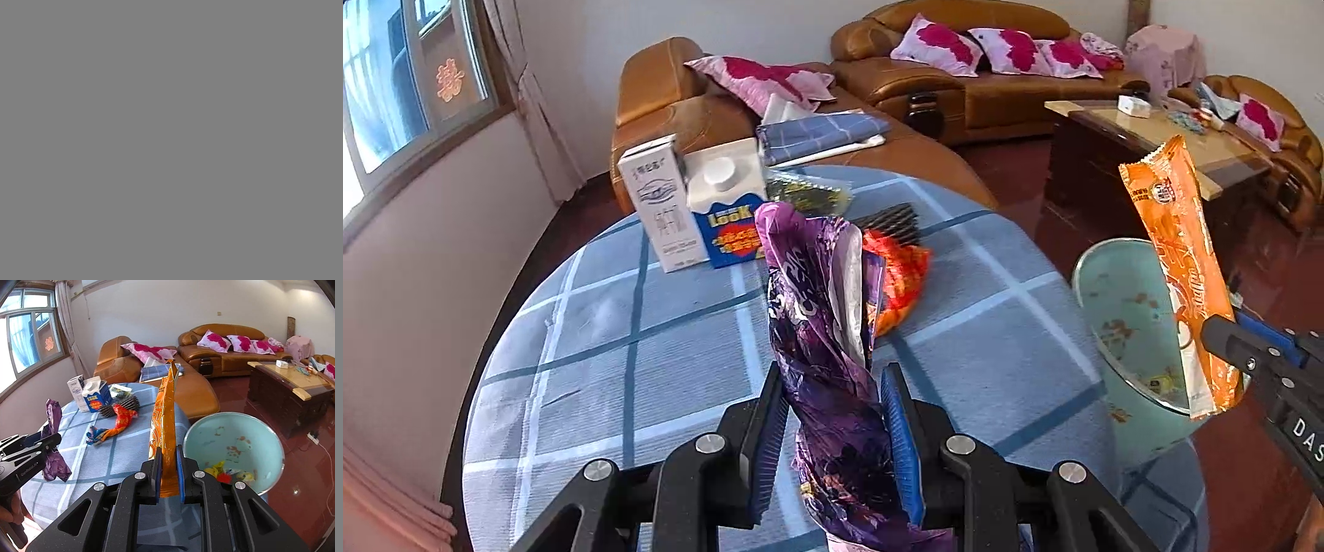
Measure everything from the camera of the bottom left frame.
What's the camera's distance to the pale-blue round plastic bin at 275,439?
About 218 millimeters.

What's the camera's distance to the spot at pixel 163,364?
About 1264 millimeters.

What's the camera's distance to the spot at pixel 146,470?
About 85 millimeters.

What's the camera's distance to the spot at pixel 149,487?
About 69 millimeters.

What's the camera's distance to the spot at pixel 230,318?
About 2030 millimeters.

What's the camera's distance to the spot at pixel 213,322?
About 2082 millimeters.

